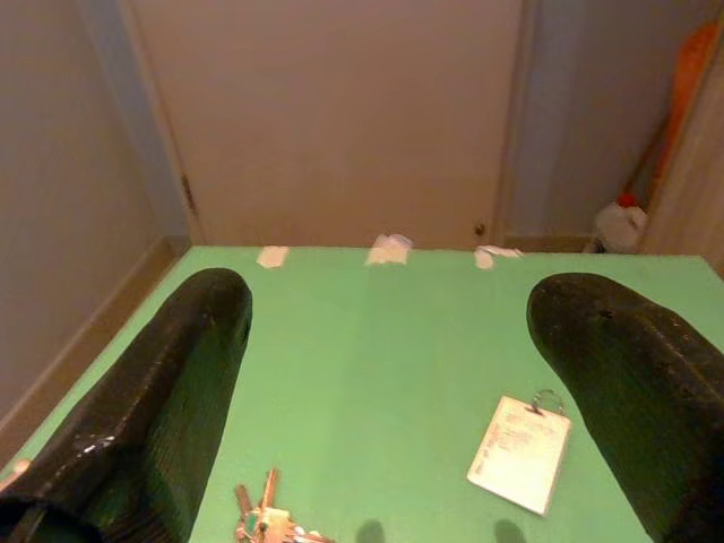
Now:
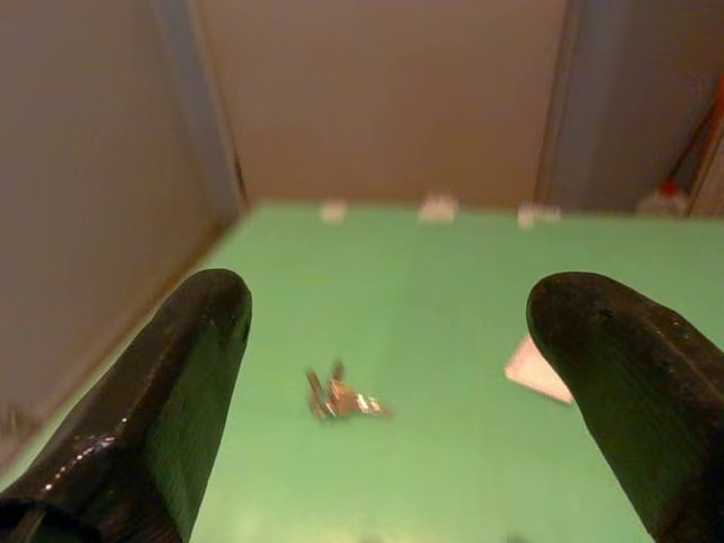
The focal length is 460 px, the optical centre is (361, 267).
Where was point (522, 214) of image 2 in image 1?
[479, 254]
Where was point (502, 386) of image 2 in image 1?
[460, 490]
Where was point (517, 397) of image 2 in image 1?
[476, 505]
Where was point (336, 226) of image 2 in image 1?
[279, 272]
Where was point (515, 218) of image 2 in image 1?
[472, 258]
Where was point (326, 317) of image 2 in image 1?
[260, 398]
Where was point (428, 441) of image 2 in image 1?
out of view
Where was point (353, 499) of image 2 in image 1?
out of view
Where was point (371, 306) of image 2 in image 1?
[313, 380]
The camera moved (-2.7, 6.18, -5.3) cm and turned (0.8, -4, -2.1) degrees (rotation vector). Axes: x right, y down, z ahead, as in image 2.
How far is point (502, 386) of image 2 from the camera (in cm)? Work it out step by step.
In image 1: (460, 490)
Lens distortion: small
Corrected for the turn = (460, 490) rotated by (-0.8, 4, 2.1) degrees = (486, 506)
Shift in y = 506 − 386 = 120 px
Pixels from centre = 506 − 267 = 239 px
Depth = (focal length × move down − pixels from centre × move ahead) ÷ shift = (460 × 6.18 − 239 × (-5.3)) ÷ 120 = (2842.8 − (-1266.7)) ÷ 120 = 4109.5 ÷ 120 = 34.2 cm
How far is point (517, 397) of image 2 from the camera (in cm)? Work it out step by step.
In image 1: (476, 505)
Lens distortion: small
Corrected for the turn = (476, 505) rotated by (-0.8, 4, 2.1) degrees = (503, 523)
Shift in y = 523 − 397 = 126 px
Pixels from centre = 523 − 267 = 256 px
Depth = (focal length × move down − pixels from centre × move ahead) ÷ shift = (460 × 6.18 − 256 × (-5.3)) ÷ 126 = (2842.8 − (-1356.8)) ÷ 126 = 4199.6 ÷ 126 = 33.3 cm
